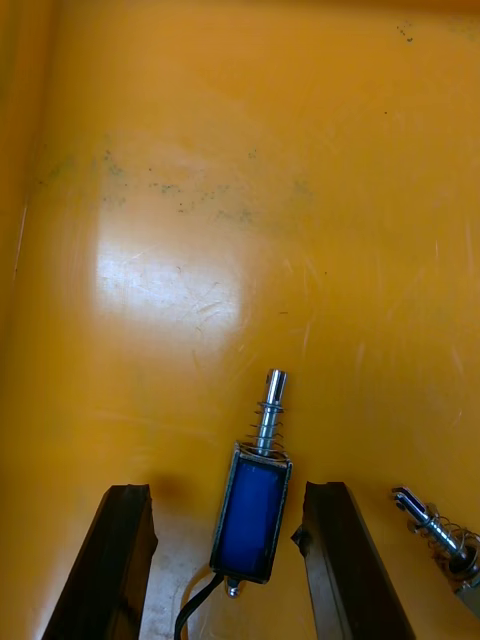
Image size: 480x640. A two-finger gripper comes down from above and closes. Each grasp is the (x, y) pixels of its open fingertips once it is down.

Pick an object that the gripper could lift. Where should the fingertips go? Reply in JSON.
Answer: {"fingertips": [[188, 457], [325, 490]]}

